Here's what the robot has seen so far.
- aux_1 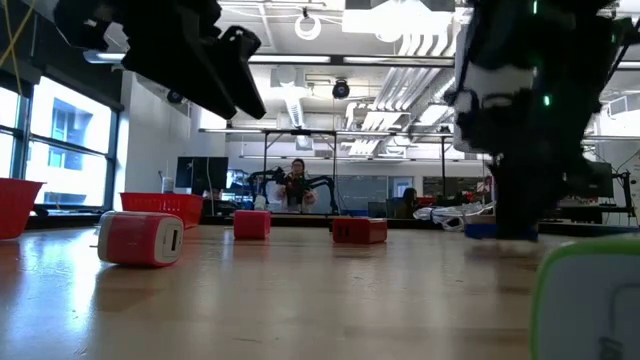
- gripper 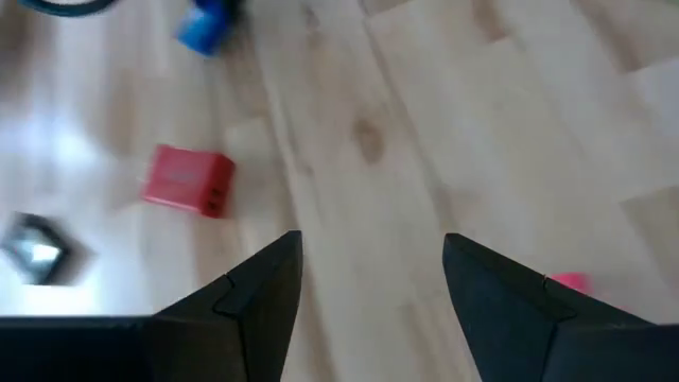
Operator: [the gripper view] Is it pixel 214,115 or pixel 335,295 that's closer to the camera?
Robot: pixel 335,295
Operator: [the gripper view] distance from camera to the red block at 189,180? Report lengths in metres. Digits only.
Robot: 0.242
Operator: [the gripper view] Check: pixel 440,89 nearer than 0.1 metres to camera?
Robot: no
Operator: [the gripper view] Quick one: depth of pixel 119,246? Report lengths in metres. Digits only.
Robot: 0.277
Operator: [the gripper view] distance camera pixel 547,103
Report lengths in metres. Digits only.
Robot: 0.212
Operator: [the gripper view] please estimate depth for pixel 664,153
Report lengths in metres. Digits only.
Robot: 0.187
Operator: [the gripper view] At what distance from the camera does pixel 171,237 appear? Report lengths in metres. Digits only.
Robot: 0.265
